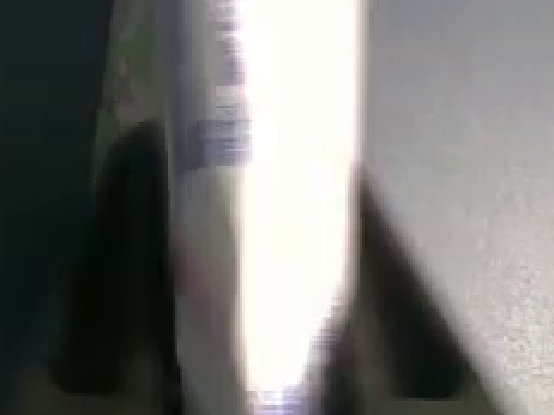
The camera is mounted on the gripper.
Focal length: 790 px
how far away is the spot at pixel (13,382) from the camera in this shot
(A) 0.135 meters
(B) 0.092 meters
(A)
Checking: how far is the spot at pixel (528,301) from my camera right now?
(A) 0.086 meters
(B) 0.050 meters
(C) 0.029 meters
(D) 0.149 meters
(D)
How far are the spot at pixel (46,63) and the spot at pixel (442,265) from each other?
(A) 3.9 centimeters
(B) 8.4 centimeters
(B)
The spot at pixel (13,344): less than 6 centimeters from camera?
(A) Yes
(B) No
(B)
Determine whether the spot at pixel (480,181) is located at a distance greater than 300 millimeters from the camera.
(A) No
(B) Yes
(A)
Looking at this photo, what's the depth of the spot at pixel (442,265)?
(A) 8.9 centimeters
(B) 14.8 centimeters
(B)
